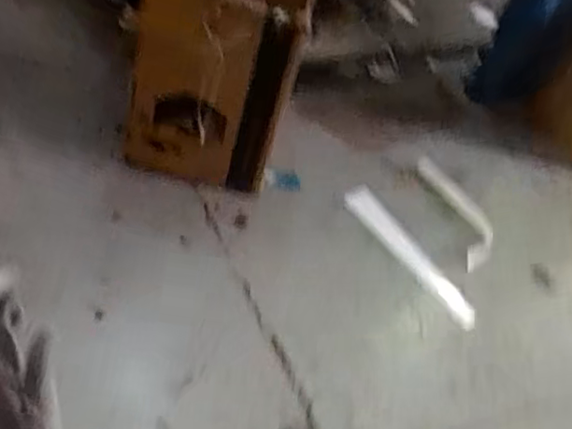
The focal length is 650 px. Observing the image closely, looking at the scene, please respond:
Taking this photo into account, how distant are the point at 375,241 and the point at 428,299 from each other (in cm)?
21.1

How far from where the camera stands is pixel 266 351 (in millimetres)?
1523

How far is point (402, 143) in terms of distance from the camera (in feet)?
6.921

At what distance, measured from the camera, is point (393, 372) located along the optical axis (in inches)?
67.47

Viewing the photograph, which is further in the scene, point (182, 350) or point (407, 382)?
point (407, 382)

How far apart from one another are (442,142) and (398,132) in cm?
17.3

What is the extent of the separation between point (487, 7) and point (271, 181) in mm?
967

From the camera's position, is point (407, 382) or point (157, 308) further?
point (407, 382)

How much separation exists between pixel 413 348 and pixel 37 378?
1.403 meters

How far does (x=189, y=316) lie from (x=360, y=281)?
0.509 meters

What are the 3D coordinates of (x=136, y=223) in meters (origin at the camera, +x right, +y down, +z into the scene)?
(-0.414, 0.026, 1.773)

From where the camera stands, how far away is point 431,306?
179.7 cm

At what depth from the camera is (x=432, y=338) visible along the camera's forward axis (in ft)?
5.781

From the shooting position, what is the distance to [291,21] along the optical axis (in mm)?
1511

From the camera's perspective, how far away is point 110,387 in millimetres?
1437

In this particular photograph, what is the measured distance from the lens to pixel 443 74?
2273 mm

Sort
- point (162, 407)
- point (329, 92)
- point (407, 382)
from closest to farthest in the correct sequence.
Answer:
point (162, 407)
point (407, 382)
point (329, 92)

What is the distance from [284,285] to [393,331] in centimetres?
31.1

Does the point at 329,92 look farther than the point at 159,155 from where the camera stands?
Yes

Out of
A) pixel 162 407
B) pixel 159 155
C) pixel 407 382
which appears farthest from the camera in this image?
pixel 159 155

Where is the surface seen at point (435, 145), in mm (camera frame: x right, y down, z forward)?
(463, -218, 2085)

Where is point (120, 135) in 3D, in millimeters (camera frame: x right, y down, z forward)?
(-517, -245, 1976)

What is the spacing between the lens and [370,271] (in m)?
1.833
